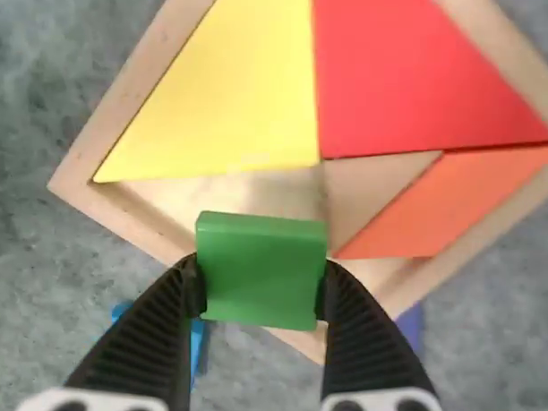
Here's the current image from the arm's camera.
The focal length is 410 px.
(1) does the spot at pixel 97,257 sit closer to the lens than the red triangle near 404,72 does
Write 1 for yes and 0 for no.
Solution: 0
(2) What's the camera's distance to the square wooden tray near 118,208? Roughly is fine. Tell me briefly.
Solution: 5 inches or so.
(3) Identify whichever of the spot at pixel 489,345 and the spot at pixel 501,103 lies farther from the camera. Answer in a sentence.
Solution: It's the spot at pixel 489,345.
(4) What depth would a depth sensor at the camera report for the spot at pixel 299,254? Roughly is fine. Answer in a sentence.
Solution: I'd say 4 inches.
(5) So how far away from us is the yellow triangle near 226,99 in this picture? Roughly is fine. Answer in a sentence.
Solution: I'd say 5 inches.
(6) depth of the spot at pixel 235,38
Roughly is fine. Answer in a sentence.
Solution: I'd say 4 inches.
(7) If I'm looking through this camera, how far away is the spot at pixel 182,294? Roughly is fine. Answer in a sentence.
Solution: It's roughly 4 inches from the lens.
(8) Estimate the camera's range to the spot at pixel 115,104. Roughly is fine. Answer in a sentence.
Solution: The spot at pixel 115,104 sits about 5 inches away.
